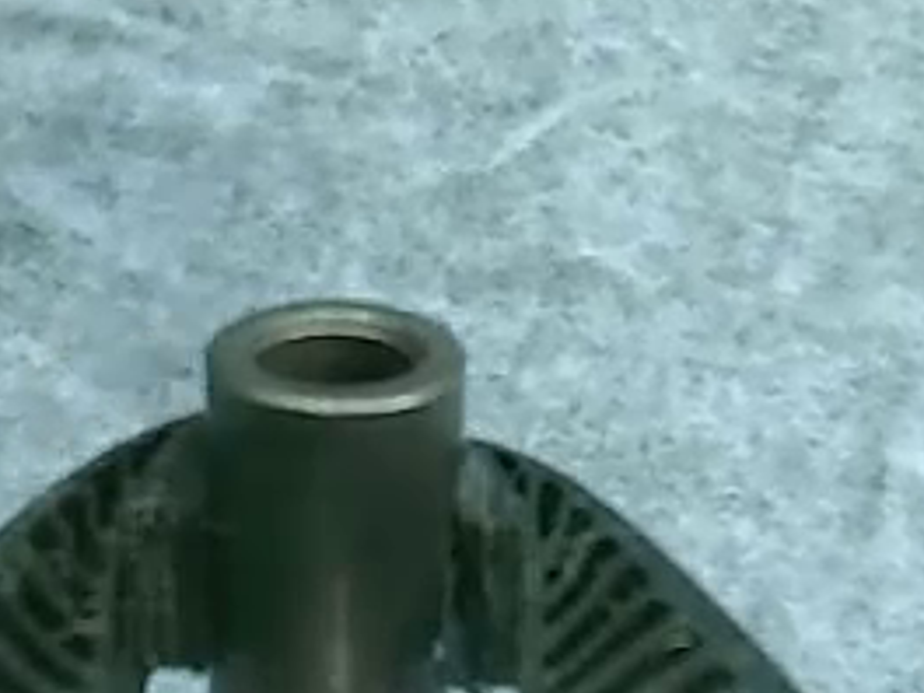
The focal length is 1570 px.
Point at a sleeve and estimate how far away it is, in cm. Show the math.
Pixel: (334, 593)
Opposite edges: (218, 568), (449, 568)
Span in pixels = 449 - 218 = 231 px
True span ~ 1.6 cm
Depth = focal length * true span / span in pixels = 1570 * 1.6 / 231 = 10.9 cm
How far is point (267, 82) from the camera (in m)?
0.183
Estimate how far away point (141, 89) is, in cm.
18.3
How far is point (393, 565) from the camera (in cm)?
10.4
